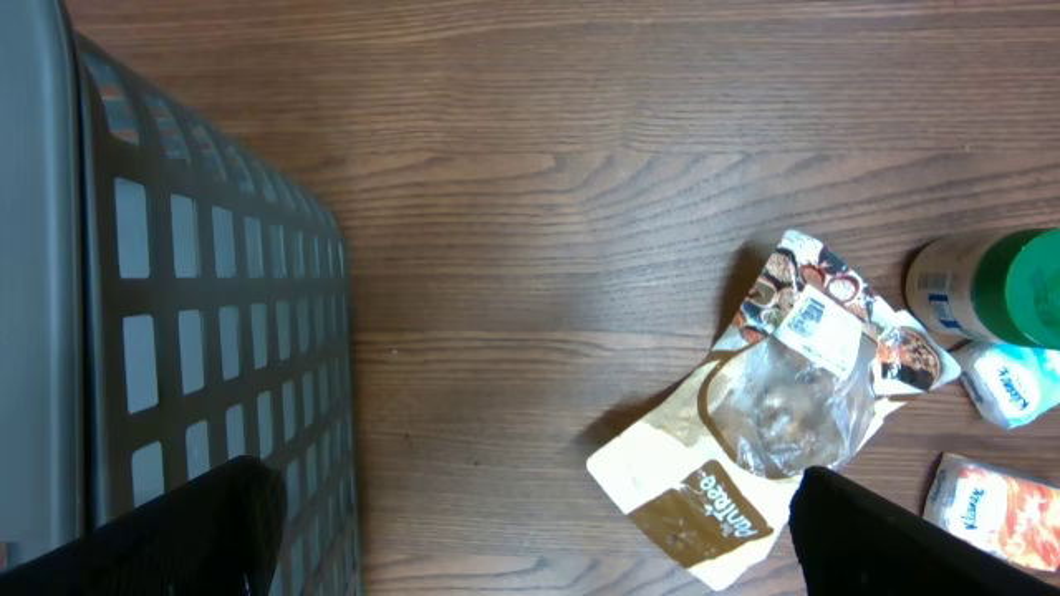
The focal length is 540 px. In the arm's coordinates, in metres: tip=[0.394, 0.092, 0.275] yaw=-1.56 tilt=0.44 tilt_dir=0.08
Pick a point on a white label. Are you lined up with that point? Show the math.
White label: at (819, 330)
Spot straight below the gripper: (544, 342)
Offset right in the picture: about 0.165 m
Offset up in the picture: about 0.014 m
Picture right, in the arm's axes = (cos(yaw), sin(yaw)) = (cos(-1.56), sin(-1.56)) = (0.011, -1.000)
Picture up, in the arm's axes = (-sin(yaw), cos(yaw)) = (1.000, 0.011)
Move = offset right * picture right + offset up * picture up = 0.165 * (0.011, -1.000) + 0.014 * (1.000, 0.011) = (0.016, -0.165) m
New position = tip + move = (0.394, 0.092) + (0.016, -0.165) = (0.410, -0.073) m
Distance to move = sqrt(0.016^2 + (-0.165)^2) = 0.166 m
Lined up (within 0.02 m)? 0.166 >= 0.02, so no
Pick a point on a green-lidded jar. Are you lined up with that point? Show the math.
Green-lidded jar: at (984, 273)
Spot straight below the gripper: (544, 342)
Offset right in the picture: about 0.243 m
Offset up in the picture: about 0.047 m
Picture right, in the arm's axes = (cos(yaw), sin(yaw)) = (cos(-1.56), sin(-1.56)) = (0.011, -1.000)
Picture up, in the arm's axes = (-sin(yaw), cos(yaw)) = (1.000, 0.011)
Move = offset right * picture right + offset up * picture up = 0.243 * (0.011, -1.000) + 0.047 * (1.000, 0.011) = (0.050, -0.242) m
New position = tip + move = (0.394, 0.092) + (0.050, -0.242) = (0.444, -0.150) m
Distance to move = sqrt(0.050^2 + (-0.242)^2) = 0.247 m
Lined up (within 0.02 m)? 0.247 >= 0.02, so no
